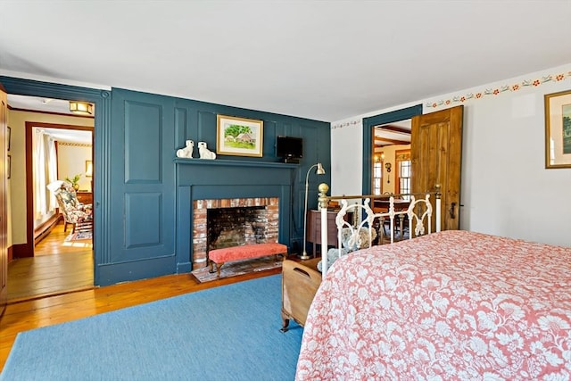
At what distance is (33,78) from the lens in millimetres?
2875

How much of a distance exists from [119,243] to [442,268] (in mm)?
3325

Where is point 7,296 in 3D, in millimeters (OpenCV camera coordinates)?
(-2752, 1051, 2824)

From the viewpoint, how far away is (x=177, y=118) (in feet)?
11.9

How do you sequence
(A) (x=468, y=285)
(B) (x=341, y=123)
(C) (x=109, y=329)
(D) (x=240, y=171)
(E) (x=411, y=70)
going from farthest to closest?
(B) (x=341, y=123) > (D) (x=240, y=171) > (E) (x=411, y=70) > (C) (x=109, y=329) > (A) (x=468, y=285)

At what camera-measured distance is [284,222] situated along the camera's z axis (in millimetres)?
4523

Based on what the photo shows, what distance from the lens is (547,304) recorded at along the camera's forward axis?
1007mm

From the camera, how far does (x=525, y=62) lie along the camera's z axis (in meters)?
2.50

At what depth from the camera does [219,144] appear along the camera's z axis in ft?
12.9

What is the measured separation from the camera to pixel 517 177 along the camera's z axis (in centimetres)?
285

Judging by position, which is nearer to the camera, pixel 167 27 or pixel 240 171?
pixel 167 27

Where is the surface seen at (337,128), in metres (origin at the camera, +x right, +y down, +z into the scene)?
(0.90, -1.08, 4.93)

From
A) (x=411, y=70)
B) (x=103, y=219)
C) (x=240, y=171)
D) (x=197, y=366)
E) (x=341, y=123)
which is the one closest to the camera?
(x=197, y=366)

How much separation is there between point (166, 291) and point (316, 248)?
244cm

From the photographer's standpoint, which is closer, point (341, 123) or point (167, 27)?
point (167, 27)

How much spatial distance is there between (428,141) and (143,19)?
10.3 ft

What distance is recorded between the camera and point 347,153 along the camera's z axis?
475 centimetres

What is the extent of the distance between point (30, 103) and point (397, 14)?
484 cm

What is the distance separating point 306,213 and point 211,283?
1955 millimetres

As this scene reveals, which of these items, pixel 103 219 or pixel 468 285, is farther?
pixel 103 219

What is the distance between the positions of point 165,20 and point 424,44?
1.86 m

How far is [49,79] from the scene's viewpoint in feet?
9.64

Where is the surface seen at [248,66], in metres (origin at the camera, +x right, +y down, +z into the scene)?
(-0.34, -1.14, 2.61)
